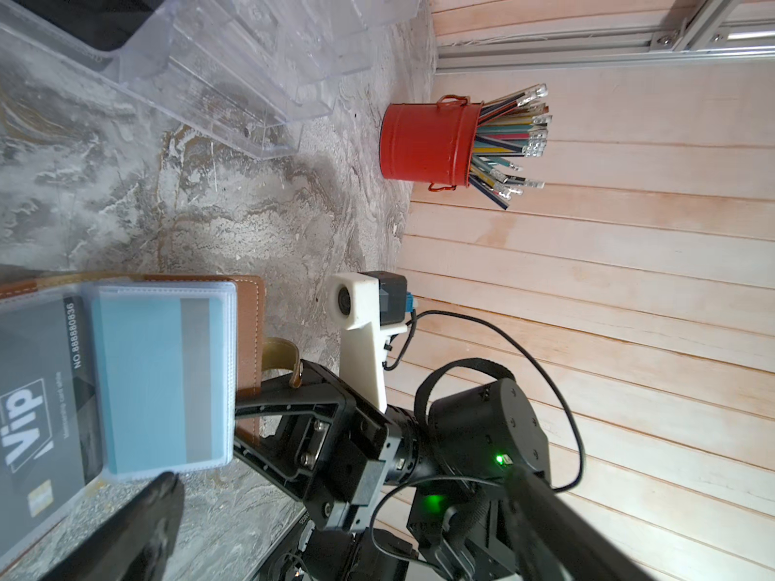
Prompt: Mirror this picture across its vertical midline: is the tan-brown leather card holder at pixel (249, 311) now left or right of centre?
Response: Right

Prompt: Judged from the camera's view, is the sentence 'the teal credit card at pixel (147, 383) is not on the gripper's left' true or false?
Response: False

